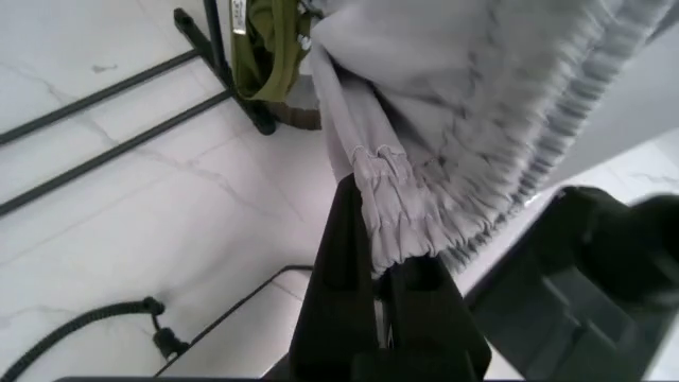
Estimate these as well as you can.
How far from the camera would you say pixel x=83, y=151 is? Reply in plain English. It's about 738 millimetres away.
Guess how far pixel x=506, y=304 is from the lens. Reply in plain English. Pixel x=506, y=304 sits about 313 millimetres away.
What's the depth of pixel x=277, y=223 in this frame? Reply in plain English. Pixel x=277, y=223 sits about 778 millimetres away.
